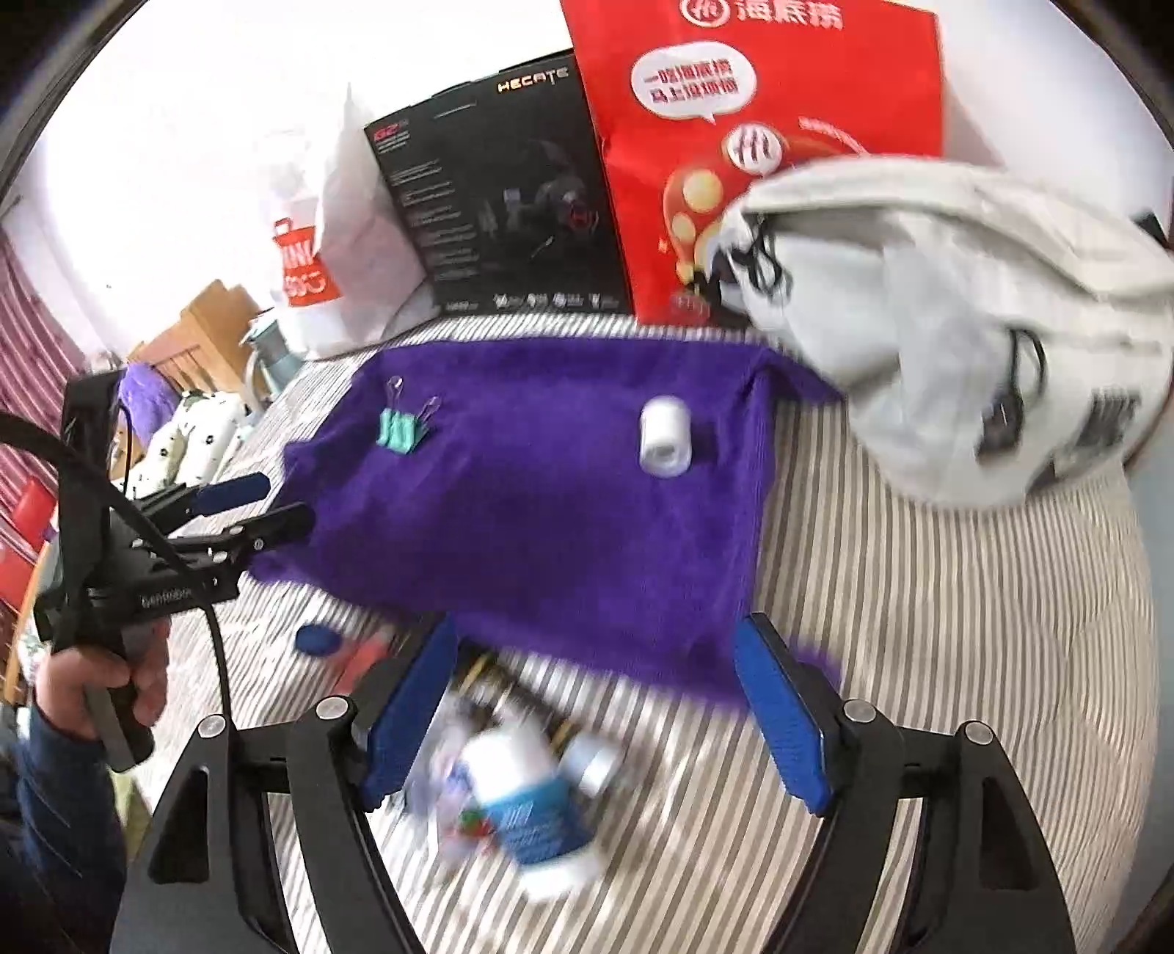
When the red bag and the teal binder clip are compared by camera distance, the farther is the teal binder clip.
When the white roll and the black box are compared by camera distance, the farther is the black box.
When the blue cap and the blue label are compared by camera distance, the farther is the blue cap.
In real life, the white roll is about 48 mm long.
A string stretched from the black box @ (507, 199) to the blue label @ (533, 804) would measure 396 mm.
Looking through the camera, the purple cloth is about 267 mm away.
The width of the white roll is 29 mm.
